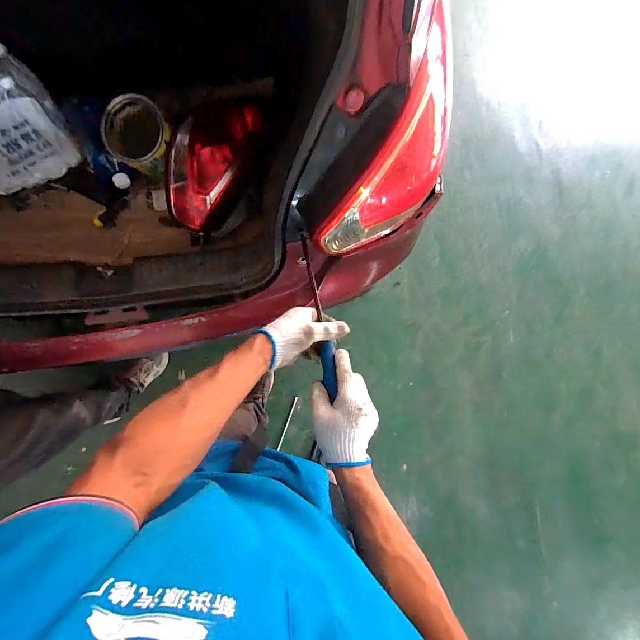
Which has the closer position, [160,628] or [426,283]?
[160,628]

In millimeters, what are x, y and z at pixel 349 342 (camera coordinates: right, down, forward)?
(136, 103, 1431)

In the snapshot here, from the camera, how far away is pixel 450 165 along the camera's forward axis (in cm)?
164.4

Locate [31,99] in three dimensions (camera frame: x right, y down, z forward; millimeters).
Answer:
(-687, -524, 750)

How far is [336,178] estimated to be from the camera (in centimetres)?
53.5

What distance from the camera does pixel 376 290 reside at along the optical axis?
4.963 ft

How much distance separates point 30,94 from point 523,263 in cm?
193.6

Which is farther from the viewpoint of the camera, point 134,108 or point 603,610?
point 603,610

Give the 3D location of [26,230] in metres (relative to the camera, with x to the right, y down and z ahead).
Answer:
(-0.740, -0.225, 0.794)

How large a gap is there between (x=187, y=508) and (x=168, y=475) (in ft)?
0.140

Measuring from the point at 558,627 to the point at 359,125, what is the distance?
6.512 feet

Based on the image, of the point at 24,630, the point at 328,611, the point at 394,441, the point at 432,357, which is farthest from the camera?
the point at 432,357

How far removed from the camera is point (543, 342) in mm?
1656

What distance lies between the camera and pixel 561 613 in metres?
1.298

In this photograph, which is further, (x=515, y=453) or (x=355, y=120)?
(x=515, y=453)

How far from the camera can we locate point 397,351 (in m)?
1.438

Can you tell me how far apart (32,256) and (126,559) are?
826mm

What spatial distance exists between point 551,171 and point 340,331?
6.080 feet

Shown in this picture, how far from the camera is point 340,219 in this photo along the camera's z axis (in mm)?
541

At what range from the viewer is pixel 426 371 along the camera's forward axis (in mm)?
1446

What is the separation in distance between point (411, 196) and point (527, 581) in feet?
5.496

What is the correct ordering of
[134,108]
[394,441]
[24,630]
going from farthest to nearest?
[394,441] > [134,108] > [24,630]

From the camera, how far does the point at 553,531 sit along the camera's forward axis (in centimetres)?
136.6
